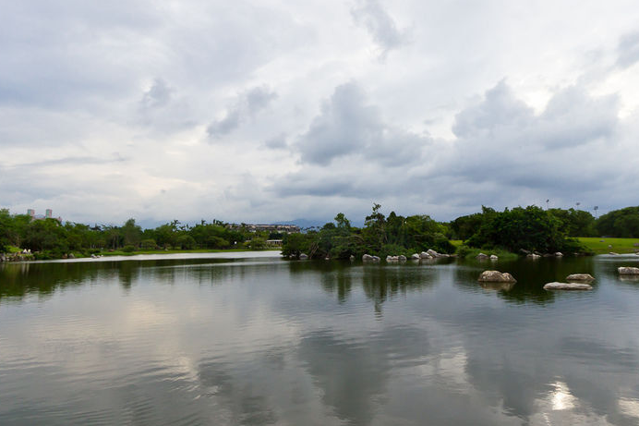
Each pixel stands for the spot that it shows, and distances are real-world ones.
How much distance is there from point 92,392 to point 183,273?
51.0m

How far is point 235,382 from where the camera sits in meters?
16.5

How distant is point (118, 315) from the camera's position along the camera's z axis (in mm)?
31915

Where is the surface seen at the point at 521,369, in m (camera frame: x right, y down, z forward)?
(8.17, 6.24, 16.11)

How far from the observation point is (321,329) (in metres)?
25.1

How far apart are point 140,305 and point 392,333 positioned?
2237 centimetres

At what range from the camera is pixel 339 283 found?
49.6 metres

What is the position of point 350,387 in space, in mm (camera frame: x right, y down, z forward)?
(1245, 6207, 15240)

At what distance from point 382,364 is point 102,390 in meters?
10.5

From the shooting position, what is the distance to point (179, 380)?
1717 cm

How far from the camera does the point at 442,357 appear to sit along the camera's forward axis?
60.4 feet

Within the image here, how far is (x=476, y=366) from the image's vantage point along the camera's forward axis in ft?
55.0

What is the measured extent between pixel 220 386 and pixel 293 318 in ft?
42.5

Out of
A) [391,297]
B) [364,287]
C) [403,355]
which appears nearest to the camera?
[403,355]

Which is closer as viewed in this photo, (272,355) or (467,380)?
(467,380)

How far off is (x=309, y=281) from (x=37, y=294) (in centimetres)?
2699

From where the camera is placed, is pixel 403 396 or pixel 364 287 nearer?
pixel 403 396

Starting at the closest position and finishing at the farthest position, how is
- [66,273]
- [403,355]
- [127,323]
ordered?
[403,355]
[127,323]
[66,273]

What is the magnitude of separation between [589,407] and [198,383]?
44.5 ft

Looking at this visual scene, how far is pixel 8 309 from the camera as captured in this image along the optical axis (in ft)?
117

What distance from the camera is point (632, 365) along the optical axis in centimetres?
1598

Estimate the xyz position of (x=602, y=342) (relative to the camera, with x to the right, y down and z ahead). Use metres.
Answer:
(14.22, 6.49, 19.49)
